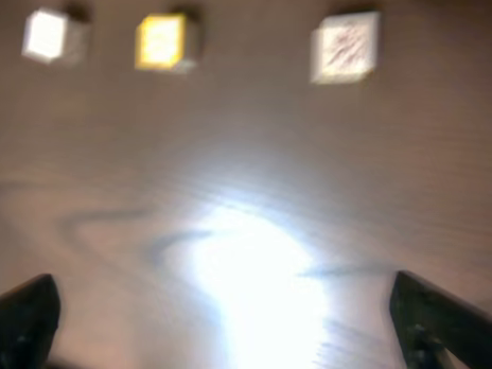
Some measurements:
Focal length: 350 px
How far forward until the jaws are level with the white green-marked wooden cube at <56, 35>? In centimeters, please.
approx. 20.7 centimeters

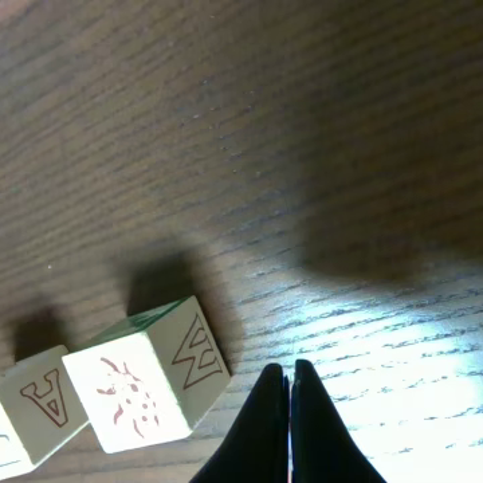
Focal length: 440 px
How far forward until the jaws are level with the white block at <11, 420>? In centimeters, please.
approx. 2.3 centimeters

